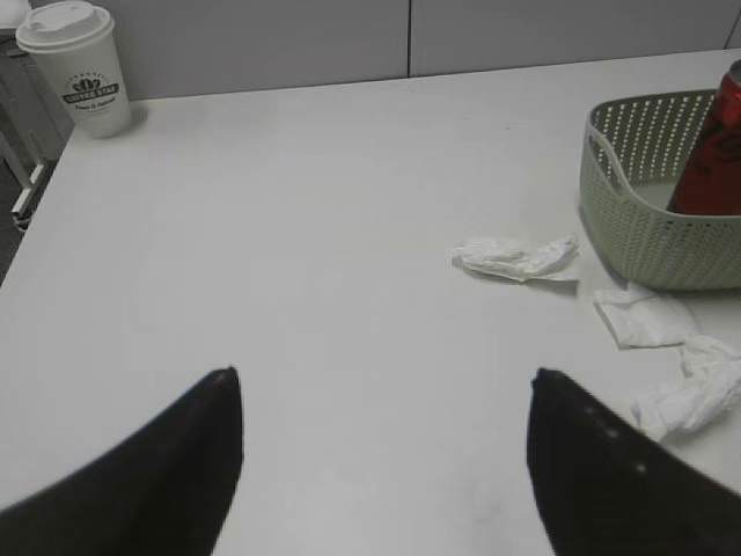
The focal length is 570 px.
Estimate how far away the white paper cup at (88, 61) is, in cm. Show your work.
Actual size: about 7.7 cm
Opposite edges: (51, 89), (114, 44)
Apparent size = sqrt((114 - 51)^2 + (89 - 44)^2) = 77 px
Distance = focal length * actual size / apparent size = 570 * 7.7 / 77 = 57.0 cm
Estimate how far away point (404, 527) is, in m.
0.338
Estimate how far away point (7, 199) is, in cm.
162.5
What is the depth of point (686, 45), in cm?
73.2
